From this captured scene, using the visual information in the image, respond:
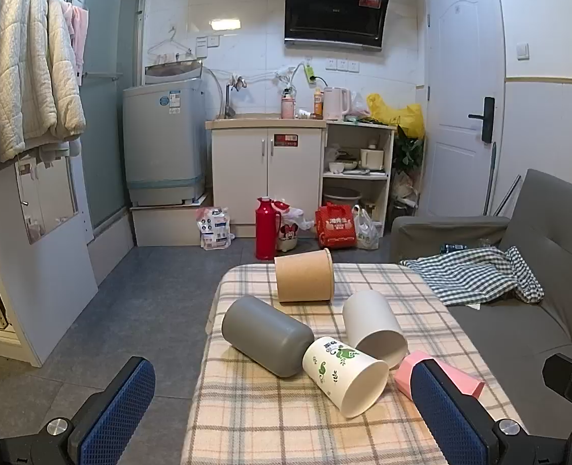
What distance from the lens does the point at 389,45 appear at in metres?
2.048

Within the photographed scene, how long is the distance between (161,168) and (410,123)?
169.4 cm

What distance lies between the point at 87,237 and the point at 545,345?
1992 mm

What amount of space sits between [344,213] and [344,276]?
1427 millimetres

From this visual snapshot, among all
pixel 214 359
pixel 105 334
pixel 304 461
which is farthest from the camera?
pixel 105 334

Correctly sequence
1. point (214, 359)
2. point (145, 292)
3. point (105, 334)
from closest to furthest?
point (214, 359) < point (105, 334) < point (145, 292)

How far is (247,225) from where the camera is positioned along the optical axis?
2.098m

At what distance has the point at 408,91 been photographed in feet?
7.116

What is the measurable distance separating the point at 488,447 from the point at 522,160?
60.43 inches

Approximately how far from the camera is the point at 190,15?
75.26 inches

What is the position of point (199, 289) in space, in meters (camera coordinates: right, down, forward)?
(-0.435, 0.280, 1.501)

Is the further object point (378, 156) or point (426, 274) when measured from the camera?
point (378, 156)

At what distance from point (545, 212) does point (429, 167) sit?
1.275m

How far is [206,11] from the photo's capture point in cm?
191.0

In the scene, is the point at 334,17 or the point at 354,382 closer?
the point at 354,382

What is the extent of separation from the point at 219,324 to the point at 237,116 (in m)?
2.007

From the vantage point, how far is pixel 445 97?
177.2 cm

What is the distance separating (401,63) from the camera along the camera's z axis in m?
2.093

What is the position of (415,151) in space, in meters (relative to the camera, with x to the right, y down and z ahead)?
(0.928, -0.609, 2.074)

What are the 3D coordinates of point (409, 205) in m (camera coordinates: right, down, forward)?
(0.961, -0.225, 2.301)

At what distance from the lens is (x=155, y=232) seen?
198.2cm

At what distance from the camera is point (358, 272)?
0.612 metres

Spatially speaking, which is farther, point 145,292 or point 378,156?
point 378,156
